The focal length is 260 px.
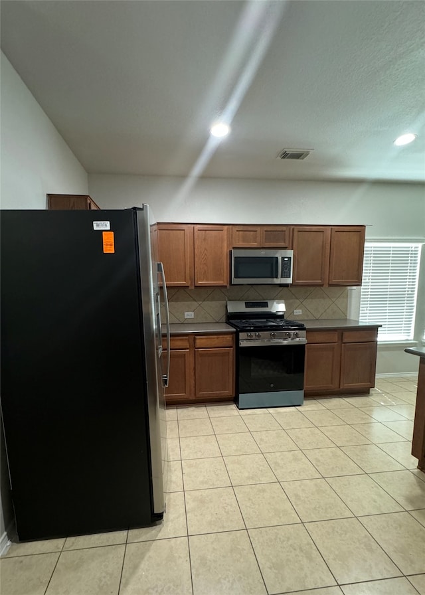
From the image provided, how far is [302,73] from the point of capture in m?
1.66

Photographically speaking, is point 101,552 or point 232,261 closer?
point 101,552

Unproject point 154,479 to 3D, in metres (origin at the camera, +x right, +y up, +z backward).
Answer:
(-0.35, -1.09, -1.58)

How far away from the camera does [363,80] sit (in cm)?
173

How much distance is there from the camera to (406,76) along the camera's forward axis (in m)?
1.70

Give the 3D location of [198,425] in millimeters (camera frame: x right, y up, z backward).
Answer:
(-147, -1320, -2717)

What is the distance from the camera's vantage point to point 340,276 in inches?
136

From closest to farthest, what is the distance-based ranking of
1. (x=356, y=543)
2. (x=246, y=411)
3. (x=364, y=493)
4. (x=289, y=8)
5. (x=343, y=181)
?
(x=289, y=8), (x=356, y=543), (x=364, y=493), (x=246, y=411), (x=343, y=181)

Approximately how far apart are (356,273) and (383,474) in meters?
2.30

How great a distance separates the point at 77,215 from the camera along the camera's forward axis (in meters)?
1.39

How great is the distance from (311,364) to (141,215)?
272 centimetres

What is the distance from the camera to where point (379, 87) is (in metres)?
1.80

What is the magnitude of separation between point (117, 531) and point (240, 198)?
3.50 metres

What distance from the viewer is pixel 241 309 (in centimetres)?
355

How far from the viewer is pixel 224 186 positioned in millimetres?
3490

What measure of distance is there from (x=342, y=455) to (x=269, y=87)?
9.52ft

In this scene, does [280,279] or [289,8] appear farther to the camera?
[280,279]

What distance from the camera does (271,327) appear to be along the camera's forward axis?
3.05m

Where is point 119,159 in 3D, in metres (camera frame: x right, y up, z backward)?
(-1.01, 1.50, -2.85)

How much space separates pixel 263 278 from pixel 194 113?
1898mm

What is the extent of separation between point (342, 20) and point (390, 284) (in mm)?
3502

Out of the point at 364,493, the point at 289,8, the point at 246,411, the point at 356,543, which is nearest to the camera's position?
the point at 289,8

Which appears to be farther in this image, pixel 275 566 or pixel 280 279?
pixel 280 279
